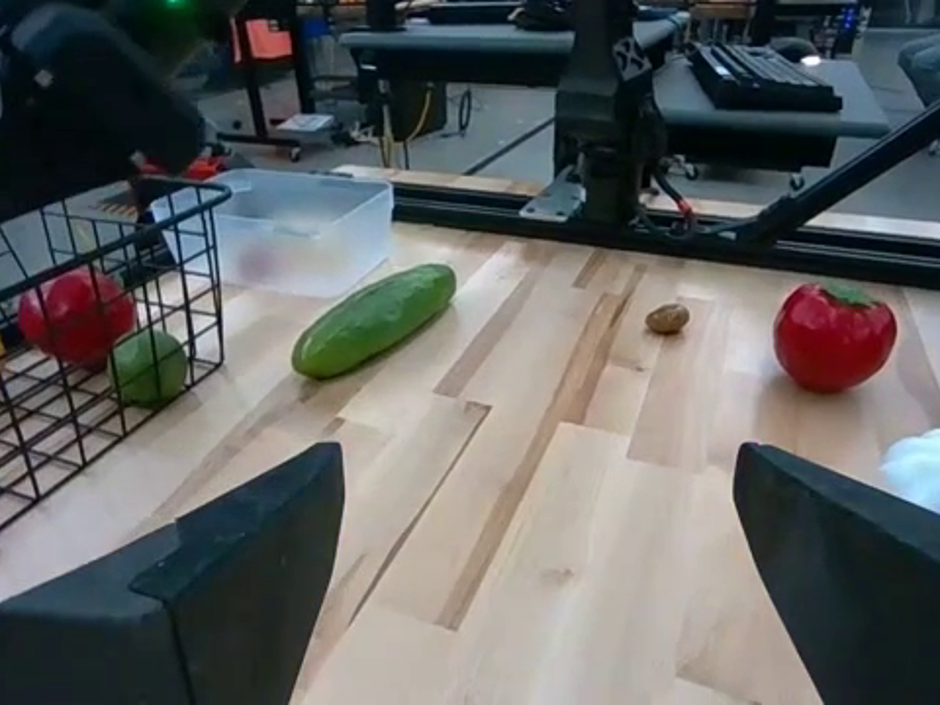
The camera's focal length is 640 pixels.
Q: Which way — left or right — should the gripper slide to avoid the green fruit at (390, 306)?
A: right
Q: Does a 48 centimetres forward stroke of the gripper carry the fingertips past the green fruit at (390, 306)? (Y/N)
A: Y
